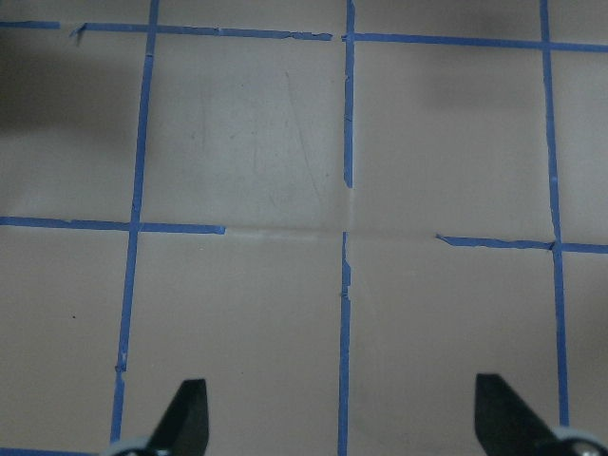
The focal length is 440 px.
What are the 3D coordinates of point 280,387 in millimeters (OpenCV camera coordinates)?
(-27, 170, 472)

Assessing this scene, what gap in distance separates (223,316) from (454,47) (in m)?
0.42

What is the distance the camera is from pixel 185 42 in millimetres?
528

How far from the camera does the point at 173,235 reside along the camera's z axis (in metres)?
0.49

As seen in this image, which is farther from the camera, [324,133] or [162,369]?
[324,133]

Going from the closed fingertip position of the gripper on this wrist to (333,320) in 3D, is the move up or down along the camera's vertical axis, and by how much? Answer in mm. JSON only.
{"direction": "down", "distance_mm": 44}

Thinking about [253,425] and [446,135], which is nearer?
[253,425]

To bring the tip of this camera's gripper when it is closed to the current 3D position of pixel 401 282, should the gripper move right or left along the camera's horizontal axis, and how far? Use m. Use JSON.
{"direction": "right", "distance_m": 0.094}

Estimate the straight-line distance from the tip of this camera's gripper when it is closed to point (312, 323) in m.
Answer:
0.33

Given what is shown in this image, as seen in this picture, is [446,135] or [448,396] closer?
[448,396]

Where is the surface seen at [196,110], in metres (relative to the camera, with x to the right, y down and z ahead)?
(-0.128, -0.137, 0.516)

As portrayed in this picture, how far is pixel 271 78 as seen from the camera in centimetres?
52.3

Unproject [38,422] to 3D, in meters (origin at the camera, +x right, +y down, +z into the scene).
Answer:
(-0.282, 0.205, 0.462)

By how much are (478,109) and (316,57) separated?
0.20 m

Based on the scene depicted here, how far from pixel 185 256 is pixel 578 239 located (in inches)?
17.46

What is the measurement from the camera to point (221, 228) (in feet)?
1.63

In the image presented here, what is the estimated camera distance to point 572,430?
0.47 m

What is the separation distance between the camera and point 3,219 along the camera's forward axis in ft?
1.62

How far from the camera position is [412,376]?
1.562 ft

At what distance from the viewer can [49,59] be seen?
522 mm

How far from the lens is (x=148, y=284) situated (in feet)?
1.59

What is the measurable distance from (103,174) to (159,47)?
0.542 feet

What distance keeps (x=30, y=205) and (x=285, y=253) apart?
291 millimetres

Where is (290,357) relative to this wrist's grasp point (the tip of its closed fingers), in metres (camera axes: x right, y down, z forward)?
(-0.029, 0.082, 0.317)

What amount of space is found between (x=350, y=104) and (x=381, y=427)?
14.24 inches
